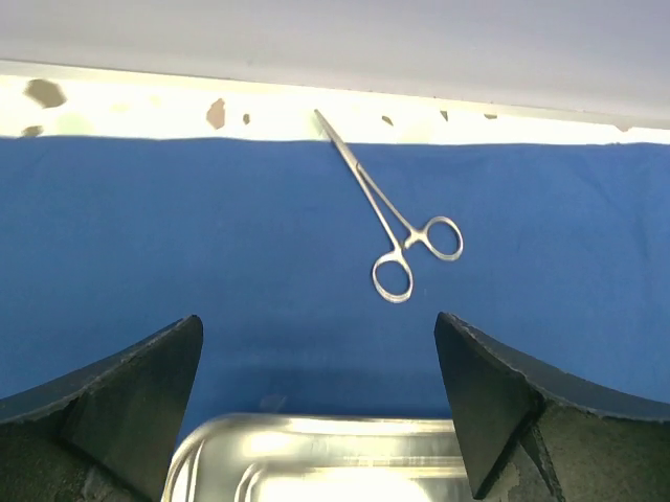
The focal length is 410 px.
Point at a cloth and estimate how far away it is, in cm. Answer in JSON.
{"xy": [129, 235], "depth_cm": 21.9}
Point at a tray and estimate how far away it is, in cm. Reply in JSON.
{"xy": [241, 457], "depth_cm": 21.3}
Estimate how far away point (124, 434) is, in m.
0.093
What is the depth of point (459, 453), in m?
0.238
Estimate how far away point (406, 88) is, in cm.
28.1
